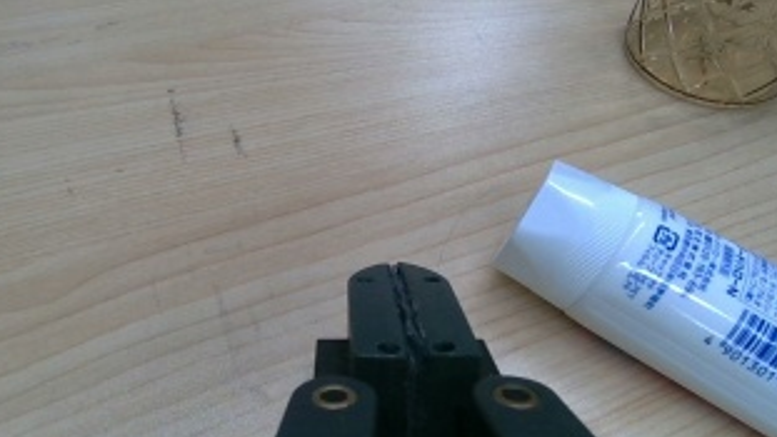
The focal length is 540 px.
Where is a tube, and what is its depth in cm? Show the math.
Location: (710, 318)
Edges: (677, 383), (753, 256)
Size in the image = √((753 - 677)² + (383 - 256)²) = 148 px
Actual size ≈ 3.9 cm
Depth = focal length · actual size / size in the image = 540 · 3.9 / 148 = 14.2 cm
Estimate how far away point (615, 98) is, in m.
0.226
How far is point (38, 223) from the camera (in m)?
0.188
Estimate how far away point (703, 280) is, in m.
0.137
